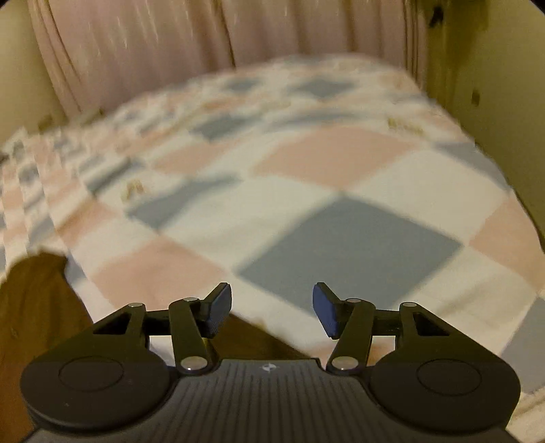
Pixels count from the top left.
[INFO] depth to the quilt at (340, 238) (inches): 8.9
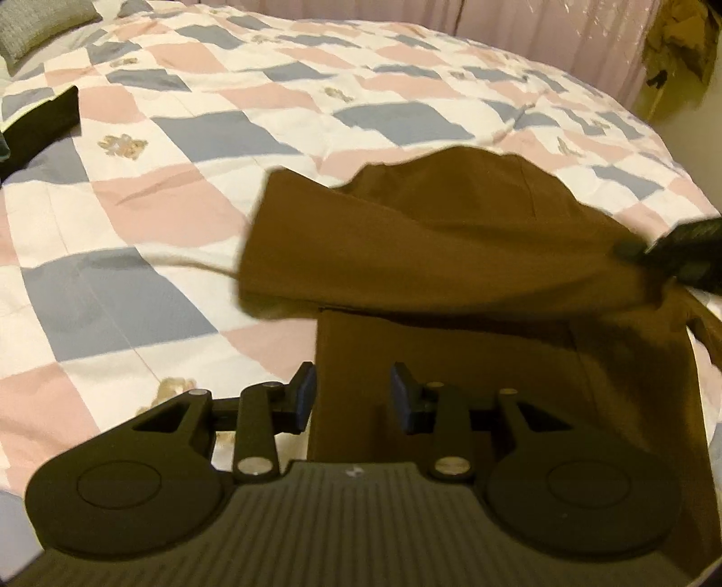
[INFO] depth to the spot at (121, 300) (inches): 8.6
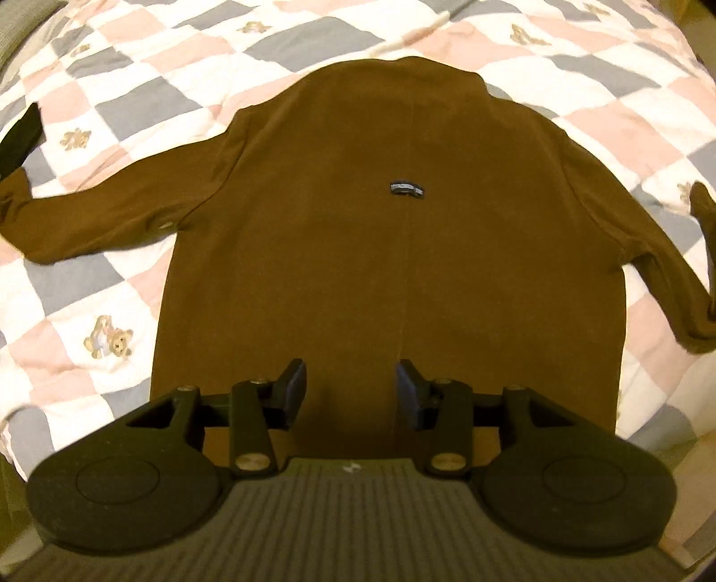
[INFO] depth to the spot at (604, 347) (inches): 8.7
